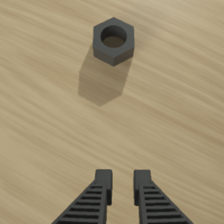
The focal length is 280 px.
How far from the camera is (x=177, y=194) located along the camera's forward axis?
238 millimetres

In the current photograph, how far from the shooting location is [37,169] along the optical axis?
0.800ft

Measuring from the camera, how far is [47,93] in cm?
26.3

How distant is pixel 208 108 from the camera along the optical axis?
0.259m

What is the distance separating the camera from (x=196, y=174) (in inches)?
9.55

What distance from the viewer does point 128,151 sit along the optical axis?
0.815ft

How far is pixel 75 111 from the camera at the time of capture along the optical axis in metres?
0.258
